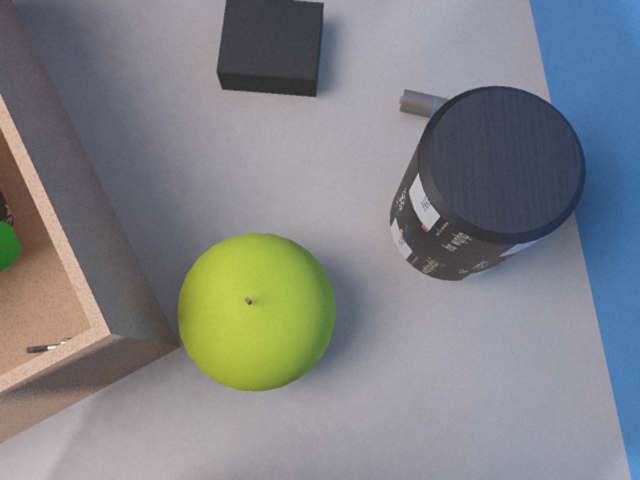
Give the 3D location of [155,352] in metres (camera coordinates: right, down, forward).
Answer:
(-0.089, 0.061, 0.317)

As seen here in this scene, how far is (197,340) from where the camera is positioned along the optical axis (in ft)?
0.919

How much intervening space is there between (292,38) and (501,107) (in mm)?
156

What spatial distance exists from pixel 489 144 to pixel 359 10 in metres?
0.184

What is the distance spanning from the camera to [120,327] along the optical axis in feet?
0.801

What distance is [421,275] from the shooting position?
0.354 m

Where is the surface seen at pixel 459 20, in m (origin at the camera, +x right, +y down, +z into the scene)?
(0.093, -0.147, 0.392)

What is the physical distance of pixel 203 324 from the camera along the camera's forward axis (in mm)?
277

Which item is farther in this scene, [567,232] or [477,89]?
[567,232]

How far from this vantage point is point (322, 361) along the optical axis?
0.342 meters

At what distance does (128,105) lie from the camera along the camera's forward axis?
14.85 inches

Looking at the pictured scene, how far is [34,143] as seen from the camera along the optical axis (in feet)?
0.857

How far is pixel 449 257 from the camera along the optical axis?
29.4 centimetres

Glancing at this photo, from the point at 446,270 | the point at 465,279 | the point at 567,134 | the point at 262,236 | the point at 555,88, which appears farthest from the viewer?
the point at 555,88

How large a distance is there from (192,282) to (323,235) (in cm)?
9.9

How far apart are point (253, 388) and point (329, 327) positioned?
0.158 ft

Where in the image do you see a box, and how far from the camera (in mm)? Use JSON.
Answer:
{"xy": [271, 46], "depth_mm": 360}

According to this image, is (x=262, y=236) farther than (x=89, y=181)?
No
